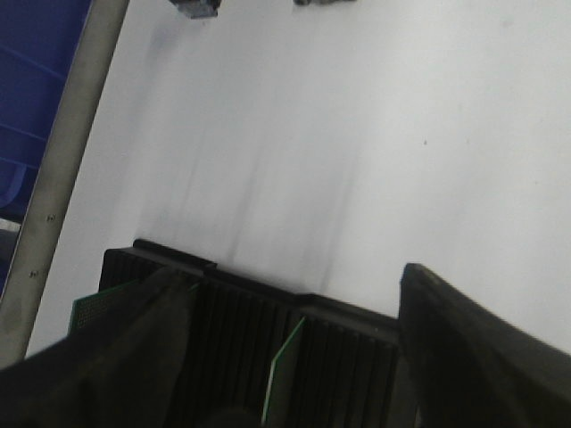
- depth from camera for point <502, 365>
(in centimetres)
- roughly 7.1 centimetres
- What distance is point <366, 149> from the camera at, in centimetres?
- roughly 30.2 centimetres
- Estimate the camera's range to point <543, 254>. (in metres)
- roughly 0.238 metres
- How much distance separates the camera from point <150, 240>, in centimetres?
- roughly 38.4 centimetres
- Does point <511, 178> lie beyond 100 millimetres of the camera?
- yes
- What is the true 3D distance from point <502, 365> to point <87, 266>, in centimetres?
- roughly 41.3 centimetres
